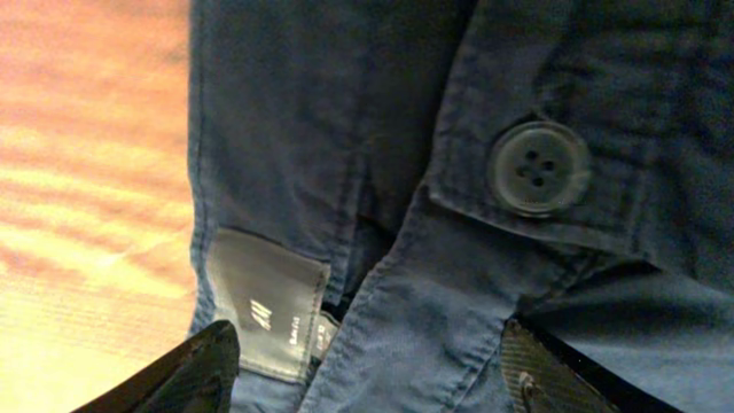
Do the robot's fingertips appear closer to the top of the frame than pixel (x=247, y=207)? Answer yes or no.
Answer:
no
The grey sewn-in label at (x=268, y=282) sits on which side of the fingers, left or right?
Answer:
left
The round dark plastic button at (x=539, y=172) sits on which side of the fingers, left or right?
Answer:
right
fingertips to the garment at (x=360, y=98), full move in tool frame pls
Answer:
left by 0.001 metres, then up by 0.058 metres, then forward by 0.011 metres
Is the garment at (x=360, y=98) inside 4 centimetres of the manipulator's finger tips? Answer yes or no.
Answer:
no
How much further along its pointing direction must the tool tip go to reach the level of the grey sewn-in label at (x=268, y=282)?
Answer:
approximately 0.008 metres
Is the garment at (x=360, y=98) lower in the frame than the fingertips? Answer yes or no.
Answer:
no
